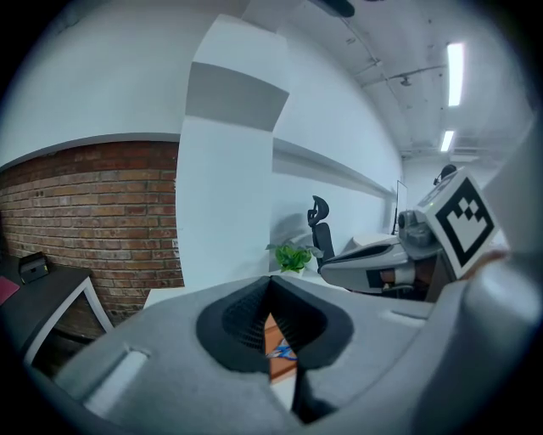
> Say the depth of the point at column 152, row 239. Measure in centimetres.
53.0 cm
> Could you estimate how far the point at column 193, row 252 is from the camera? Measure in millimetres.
477 mm
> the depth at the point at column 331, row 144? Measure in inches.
34.1 in
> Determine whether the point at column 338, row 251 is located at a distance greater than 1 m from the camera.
Yep
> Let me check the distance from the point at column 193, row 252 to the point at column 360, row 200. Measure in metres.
1.848 m
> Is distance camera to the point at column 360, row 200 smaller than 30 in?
Nope
